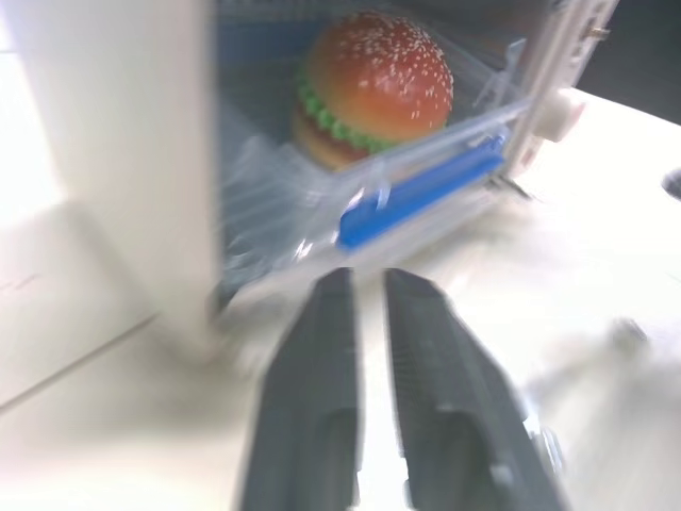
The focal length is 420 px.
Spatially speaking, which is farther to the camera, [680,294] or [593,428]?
[680,294]

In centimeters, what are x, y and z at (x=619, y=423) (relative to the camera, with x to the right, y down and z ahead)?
(13.4, 8.0, 19.9)

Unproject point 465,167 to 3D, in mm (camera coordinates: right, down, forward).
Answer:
(72, -51, 240)

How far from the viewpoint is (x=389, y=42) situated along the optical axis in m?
0.211

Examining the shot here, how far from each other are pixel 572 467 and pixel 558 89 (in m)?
0.237

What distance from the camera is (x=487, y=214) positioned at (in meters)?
0.305

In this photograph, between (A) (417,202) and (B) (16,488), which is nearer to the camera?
(B) (16,488)

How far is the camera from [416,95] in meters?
0.215

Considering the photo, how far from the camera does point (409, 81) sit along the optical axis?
212mm

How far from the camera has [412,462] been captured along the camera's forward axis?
0.226ft

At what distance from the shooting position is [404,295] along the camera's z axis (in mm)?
79

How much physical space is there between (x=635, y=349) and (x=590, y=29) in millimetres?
195

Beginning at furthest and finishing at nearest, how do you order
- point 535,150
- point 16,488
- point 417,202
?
1. point 535,150
2. point 417,202
3. point 16,488

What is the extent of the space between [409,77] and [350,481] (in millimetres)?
197

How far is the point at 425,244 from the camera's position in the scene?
0.267 meters

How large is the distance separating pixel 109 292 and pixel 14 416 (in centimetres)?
6.7

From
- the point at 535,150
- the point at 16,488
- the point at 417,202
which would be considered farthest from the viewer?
the point at 535,150

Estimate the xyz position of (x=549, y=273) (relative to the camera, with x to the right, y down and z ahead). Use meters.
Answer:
(0.136, 0.010, 0.272)

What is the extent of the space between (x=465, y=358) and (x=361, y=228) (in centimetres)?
12.0

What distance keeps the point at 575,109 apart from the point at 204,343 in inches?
11.23

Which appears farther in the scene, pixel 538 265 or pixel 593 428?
pixel 538 265

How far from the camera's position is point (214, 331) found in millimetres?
180

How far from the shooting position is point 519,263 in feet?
0.901
